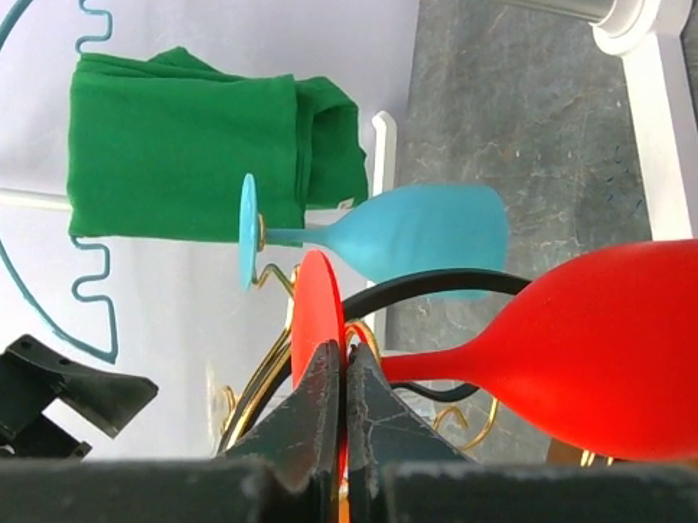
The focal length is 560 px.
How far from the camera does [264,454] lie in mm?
77

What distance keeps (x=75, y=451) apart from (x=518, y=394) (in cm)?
35.4

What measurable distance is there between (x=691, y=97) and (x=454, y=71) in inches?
12.85

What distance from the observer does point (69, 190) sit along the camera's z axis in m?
0.499

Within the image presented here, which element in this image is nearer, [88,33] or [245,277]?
[245,277]

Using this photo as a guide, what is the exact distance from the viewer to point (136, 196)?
51.1 cm

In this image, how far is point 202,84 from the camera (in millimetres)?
546

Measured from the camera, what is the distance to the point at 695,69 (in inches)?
13.71

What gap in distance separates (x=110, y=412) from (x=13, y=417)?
0.061m

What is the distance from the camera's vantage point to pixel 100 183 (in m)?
0.503

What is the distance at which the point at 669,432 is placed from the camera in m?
0.150

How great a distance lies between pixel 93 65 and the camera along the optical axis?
21.10 inches

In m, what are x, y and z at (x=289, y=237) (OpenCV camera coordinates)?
(-0.038, -0.015, 0.360)

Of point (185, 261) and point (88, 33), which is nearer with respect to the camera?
point (88, 33)

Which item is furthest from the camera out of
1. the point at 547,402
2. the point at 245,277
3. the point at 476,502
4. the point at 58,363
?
the point at 58,363

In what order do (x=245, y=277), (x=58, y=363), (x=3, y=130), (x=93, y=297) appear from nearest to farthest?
(x=245, y=277)
(x=58, y=363)
(x=3, y=130)
(x=93, y=297)

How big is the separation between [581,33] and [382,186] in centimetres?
39.1

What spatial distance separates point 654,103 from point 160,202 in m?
0.399

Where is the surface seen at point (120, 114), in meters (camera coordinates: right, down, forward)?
(-0.211, -0.135, 0.526)

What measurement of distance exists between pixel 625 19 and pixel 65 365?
0.442 meters

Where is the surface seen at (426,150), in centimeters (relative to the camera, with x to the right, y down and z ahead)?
(9.6, -13.8, 71.1)

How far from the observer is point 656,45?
0.352 metres

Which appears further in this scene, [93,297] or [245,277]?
[93,297]
